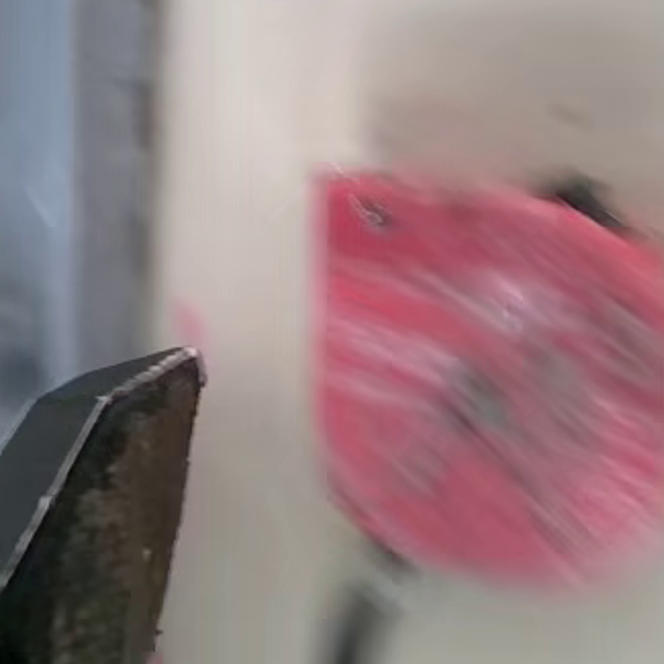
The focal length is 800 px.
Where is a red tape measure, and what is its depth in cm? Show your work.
Location: (499, 378)
Endpoints: (501, 576), (509, 190)
Size in the image = sqrt((509 - 501)**2 + (576 - 190)**2) = 386 px
Physical size ~ 5.2 cm
Depth = focal length * physical size / size in the image = 800 * 5.2 / 386 = 10.8 cm
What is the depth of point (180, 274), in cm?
15.1
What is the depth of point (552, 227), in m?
0.097
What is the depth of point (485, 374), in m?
0.105
